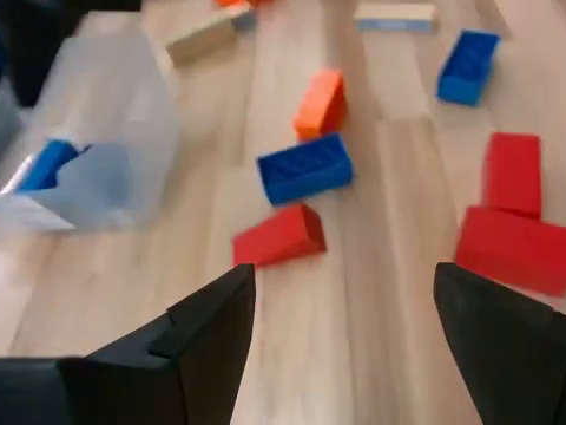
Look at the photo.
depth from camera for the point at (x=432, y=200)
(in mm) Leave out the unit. 257
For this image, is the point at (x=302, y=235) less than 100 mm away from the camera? no
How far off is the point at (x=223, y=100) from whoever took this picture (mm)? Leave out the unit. 366
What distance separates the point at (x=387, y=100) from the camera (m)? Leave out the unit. 0.32
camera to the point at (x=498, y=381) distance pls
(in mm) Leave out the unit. 74
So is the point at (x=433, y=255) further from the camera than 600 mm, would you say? no
